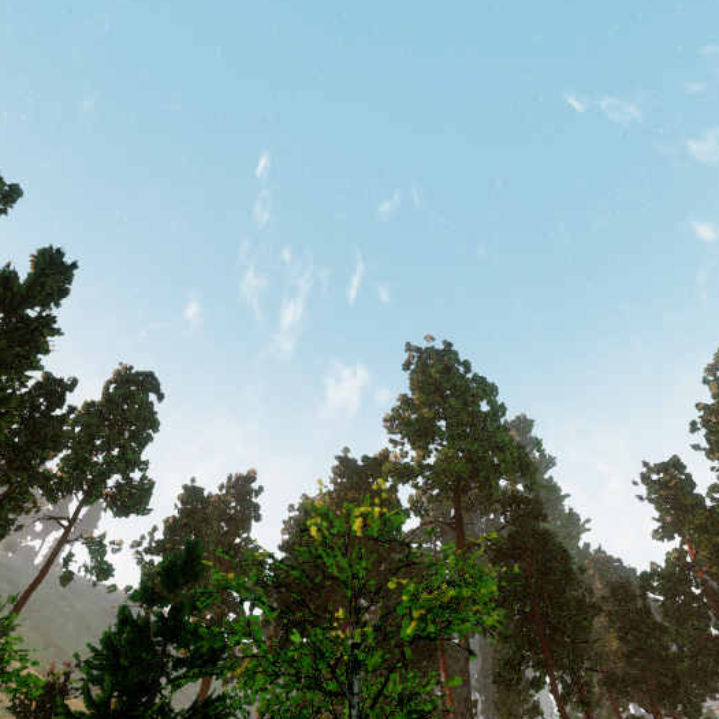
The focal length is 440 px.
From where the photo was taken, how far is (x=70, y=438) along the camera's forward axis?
3724cm

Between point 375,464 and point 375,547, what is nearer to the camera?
point 375,547

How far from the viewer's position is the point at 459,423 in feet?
168

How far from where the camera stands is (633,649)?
4523 centimetres

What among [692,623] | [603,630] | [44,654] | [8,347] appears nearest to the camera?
[8,347]

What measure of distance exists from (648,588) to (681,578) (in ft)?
12.2

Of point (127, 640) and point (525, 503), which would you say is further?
point (525, 503)

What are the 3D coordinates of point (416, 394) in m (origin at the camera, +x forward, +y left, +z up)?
(58.30, -7.69, -4.91)

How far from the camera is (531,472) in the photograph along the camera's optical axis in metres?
49.4

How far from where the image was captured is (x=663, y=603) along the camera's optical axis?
2045 inches

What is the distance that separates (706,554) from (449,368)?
3545cm

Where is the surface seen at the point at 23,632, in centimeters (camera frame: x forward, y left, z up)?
(7907, 6101, -5001)

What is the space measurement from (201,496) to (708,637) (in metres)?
56.0

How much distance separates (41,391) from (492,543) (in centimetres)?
4702

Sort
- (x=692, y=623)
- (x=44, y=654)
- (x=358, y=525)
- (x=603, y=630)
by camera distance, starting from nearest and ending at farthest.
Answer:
(x=358, y=525) < (x=692, y=623) < (x=603, y=630) < (x=44, y=654)

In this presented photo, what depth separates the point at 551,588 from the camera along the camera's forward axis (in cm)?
4473

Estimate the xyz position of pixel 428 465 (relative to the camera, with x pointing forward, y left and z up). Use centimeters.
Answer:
(5012, -808, -1249)

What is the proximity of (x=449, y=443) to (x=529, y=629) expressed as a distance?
2064 centimetres

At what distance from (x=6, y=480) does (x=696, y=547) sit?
227ft

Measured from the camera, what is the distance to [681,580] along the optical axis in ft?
155

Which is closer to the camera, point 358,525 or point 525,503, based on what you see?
point 358,525

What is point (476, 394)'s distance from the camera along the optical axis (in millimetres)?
57519

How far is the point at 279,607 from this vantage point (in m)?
40.7
